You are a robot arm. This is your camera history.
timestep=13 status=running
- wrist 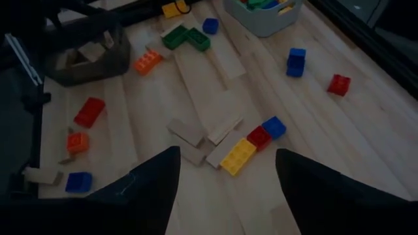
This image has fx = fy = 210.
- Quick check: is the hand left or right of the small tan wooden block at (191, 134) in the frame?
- Right.
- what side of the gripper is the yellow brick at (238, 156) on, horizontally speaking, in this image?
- Right.
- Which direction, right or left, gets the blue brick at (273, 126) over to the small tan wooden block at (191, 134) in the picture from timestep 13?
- Left.
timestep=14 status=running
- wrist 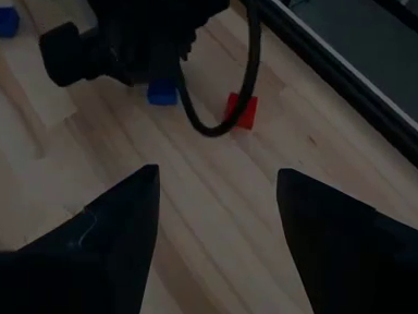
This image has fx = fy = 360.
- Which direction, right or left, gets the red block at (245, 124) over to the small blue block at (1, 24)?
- Left.
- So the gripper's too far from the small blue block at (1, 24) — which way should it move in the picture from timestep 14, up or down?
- Up.
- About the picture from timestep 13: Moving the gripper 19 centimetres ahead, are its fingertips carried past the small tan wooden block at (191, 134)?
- No.
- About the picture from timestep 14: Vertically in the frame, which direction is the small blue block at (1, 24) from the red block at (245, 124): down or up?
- Up.
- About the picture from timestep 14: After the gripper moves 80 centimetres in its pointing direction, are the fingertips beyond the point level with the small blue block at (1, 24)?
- Yes.
